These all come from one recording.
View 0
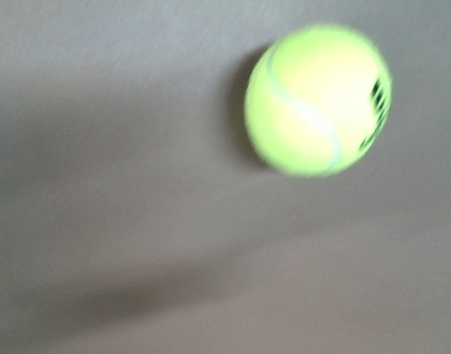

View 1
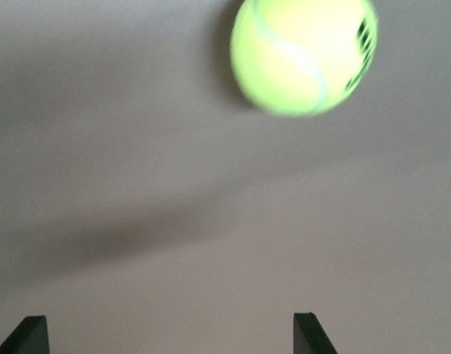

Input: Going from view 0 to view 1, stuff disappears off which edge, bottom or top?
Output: Top
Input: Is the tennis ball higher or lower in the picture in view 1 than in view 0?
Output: Higher
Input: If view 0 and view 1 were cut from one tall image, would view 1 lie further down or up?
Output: Down
